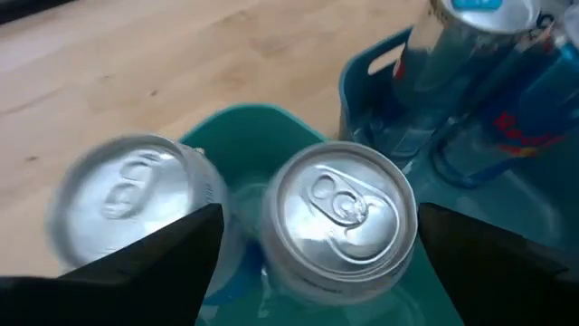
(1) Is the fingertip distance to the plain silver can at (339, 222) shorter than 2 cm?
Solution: Yes.
